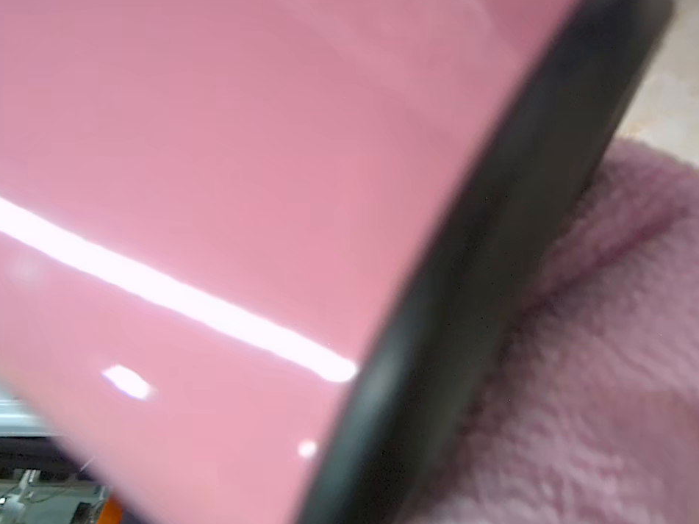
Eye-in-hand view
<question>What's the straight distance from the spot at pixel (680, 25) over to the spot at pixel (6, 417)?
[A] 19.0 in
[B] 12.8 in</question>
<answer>A</answer>
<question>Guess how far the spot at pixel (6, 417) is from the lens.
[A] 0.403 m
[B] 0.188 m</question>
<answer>A</answer>
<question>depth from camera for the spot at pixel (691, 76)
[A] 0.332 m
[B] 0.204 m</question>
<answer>B</answer>
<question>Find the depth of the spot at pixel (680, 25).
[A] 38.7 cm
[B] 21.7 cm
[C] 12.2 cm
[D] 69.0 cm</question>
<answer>B</answer>
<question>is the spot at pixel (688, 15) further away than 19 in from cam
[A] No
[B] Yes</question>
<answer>A</answer>
